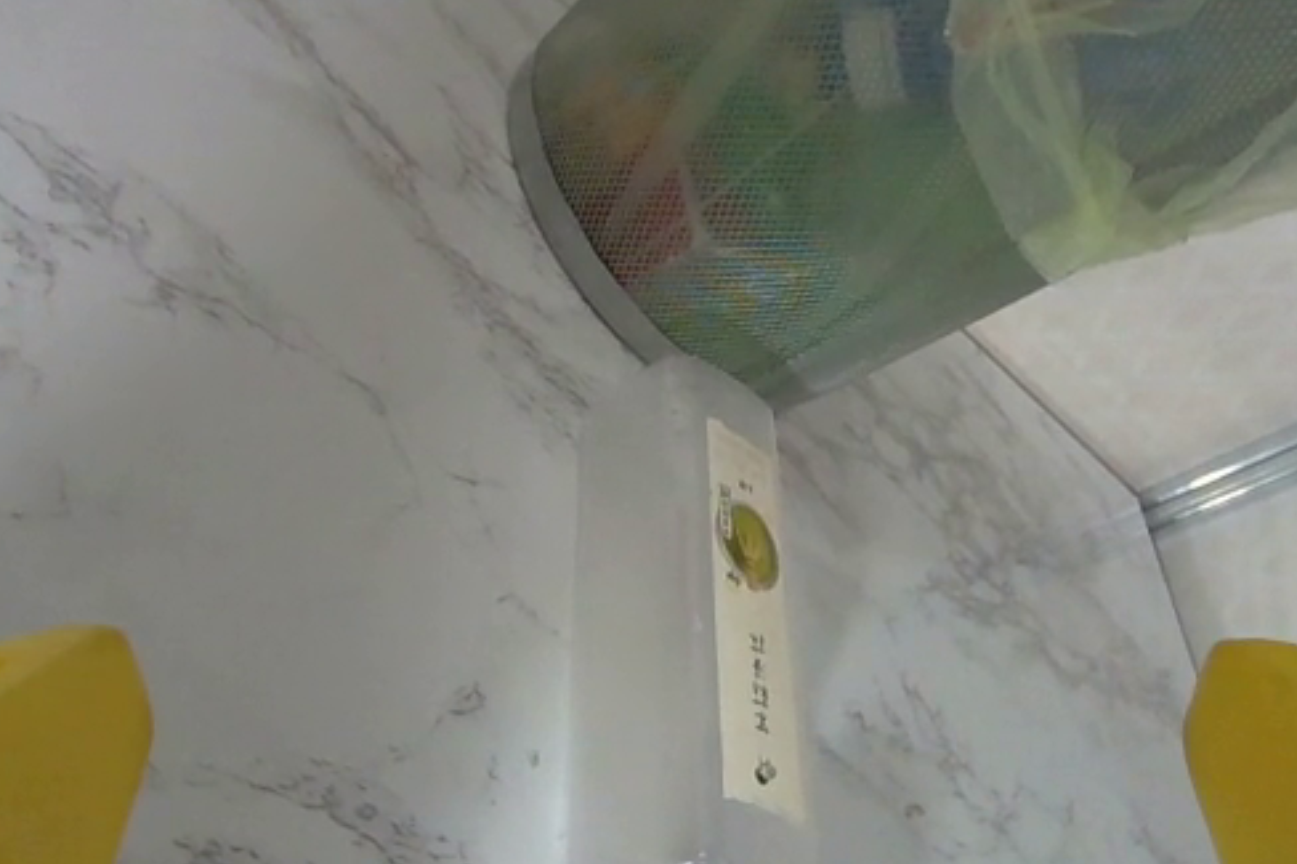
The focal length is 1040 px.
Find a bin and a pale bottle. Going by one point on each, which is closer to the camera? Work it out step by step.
Bin: at (873, 78), depth ≈ 34.3 cm
Pale bottle: at (695, 689), depth ≈ 28.2 cm
Depths: 28.2 < 34.3
Closer to the camera: pale bottle
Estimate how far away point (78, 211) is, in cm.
27.6
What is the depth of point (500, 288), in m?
0.392
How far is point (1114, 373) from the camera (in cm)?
81.2
